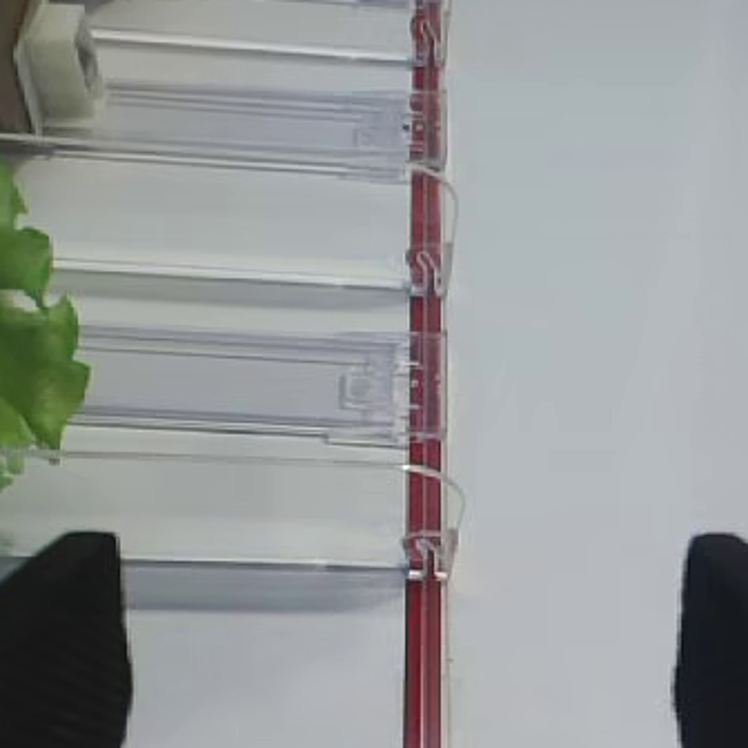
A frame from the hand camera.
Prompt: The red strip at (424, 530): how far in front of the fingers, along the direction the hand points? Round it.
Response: 0.17 metres

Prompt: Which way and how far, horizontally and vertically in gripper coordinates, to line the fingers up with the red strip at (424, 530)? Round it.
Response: right by 0.01 metres; down by 0.09 metres

